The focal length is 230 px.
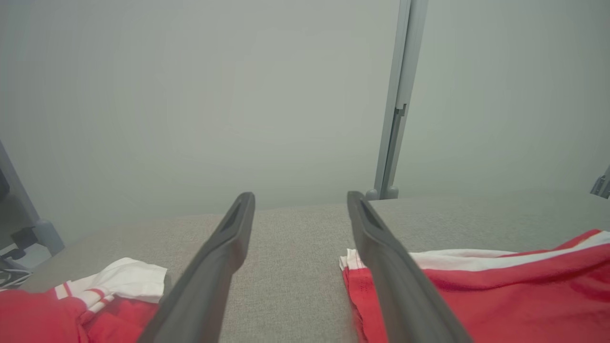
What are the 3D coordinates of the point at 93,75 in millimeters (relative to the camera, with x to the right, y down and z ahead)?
(-468, -238, 493)

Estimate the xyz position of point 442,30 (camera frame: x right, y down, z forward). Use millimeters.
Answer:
(355, -394, 588)

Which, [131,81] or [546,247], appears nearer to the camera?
[546,247]

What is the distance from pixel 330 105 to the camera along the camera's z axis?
61.9 cm

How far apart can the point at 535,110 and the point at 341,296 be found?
92.8 cm

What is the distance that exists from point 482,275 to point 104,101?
76.4 centimetres

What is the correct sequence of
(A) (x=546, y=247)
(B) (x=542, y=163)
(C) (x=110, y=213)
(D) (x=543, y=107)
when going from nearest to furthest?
(A) (x=546, y=247), (C) (x=110, y=213), (D) (x=543, y=107), (B) (x=542, y=163)

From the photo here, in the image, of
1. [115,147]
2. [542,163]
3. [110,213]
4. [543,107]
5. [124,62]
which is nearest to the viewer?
[124,62]

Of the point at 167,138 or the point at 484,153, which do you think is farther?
the point at 484,153

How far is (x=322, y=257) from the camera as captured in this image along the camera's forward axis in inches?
11.73

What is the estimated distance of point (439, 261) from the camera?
0.273 m

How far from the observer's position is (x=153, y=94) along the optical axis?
53.4 cm

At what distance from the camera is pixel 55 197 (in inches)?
23.12

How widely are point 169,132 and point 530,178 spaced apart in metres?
1.222

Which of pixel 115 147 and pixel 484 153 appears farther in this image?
pixel 484 153

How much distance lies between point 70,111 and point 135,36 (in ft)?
0.768

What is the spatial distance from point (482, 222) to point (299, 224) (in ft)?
0.962

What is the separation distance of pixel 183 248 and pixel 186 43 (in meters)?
0.452

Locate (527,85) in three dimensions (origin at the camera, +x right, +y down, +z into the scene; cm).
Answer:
(68.4, -30.0, 68.6)

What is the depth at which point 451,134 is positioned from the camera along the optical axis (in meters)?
0.720

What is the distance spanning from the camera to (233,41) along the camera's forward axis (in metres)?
0.521

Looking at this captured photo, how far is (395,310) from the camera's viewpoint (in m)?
0.062

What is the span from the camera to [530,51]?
640 mm
